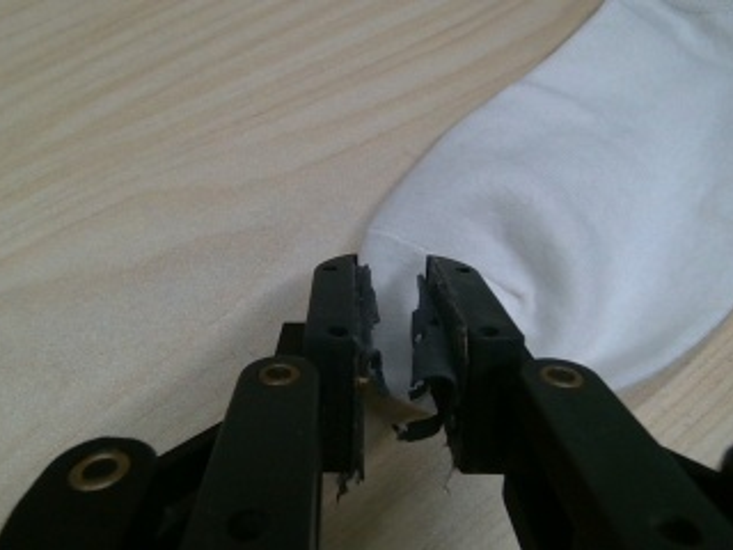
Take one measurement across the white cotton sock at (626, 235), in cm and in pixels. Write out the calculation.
Actual size ~ 8.3 cm
Opposite edges: (506, 90), (706, 332)
Size in the image = sqrt((706 - 506)**2 + (332 - 90)**2) = 314 px
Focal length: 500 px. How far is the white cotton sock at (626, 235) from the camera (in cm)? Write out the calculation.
Depth = focal length * actual size / size in the image = 500 * 8.3 / 314 = 13.2 cm
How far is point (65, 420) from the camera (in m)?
0.099
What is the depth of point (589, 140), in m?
0.130
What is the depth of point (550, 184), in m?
0.115
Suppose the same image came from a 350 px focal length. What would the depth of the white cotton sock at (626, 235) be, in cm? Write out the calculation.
Depth = focal length * actual size / size in the image = 350 * 8.3 / 314 = 9.3 cm
